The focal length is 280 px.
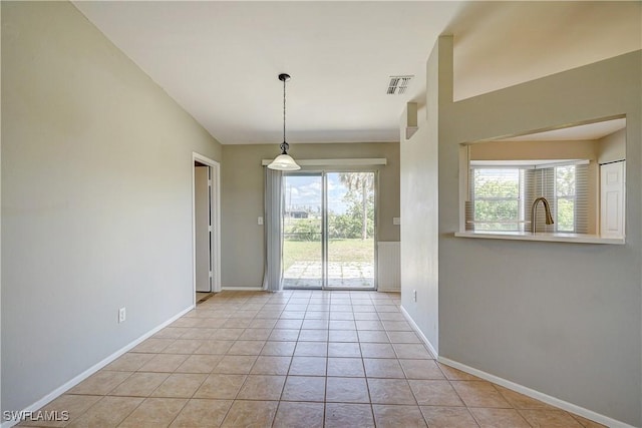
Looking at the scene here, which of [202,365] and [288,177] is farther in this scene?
[288,177]

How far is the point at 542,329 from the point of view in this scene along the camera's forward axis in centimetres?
191

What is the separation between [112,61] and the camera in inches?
96.6

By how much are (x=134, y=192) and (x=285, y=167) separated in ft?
4.96

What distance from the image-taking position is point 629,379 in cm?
159

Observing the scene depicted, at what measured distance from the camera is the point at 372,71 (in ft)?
9.23

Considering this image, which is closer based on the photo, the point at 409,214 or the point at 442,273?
the point at 442,273

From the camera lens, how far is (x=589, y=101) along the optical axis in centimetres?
171

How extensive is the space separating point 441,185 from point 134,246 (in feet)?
9.71

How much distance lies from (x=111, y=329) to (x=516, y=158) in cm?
580

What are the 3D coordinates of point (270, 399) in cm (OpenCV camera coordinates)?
(-35, 129, 191)

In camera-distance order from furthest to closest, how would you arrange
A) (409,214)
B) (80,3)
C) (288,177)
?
(288,177), (409,214), (80,3)

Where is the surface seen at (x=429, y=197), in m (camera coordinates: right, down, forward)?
(1.02, -0.15, 2.59)

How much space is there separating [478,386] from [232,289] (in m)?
3.83

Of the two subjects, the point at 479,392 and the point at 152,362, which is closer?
the point at 479,392

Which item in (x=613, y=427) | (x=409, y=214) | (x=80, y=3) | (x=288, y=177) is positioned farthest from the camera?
(x=288, y=177)

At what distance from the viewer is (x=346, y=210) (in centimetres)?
468

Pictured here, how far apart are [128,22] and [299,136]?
102 inches

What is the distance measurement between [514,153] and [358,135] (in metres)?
2.59

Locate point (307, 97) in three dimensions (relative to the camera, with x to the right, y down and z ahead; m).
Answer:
(-0.16, -1.41, 3.34)

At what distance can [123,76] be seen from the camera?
2588 mm

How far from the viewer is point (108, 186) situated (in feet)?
7.92

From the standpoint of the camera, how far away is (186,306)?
3.67m
